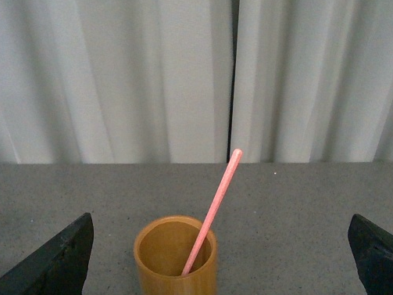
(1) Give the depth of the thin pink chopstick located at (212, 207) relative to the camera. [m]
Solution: 0.306m.
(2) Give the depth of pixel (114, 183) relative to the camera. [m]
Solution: 0.612m.
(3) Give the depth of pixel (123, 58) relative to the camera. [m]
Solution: 0.567m.
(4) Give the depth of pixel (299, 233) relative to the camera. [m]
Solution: 0.489m.
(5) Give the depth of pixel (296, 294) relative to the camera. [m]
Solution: 0.395m.
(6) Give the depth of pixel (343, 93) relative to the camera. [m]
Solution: 0.627m.
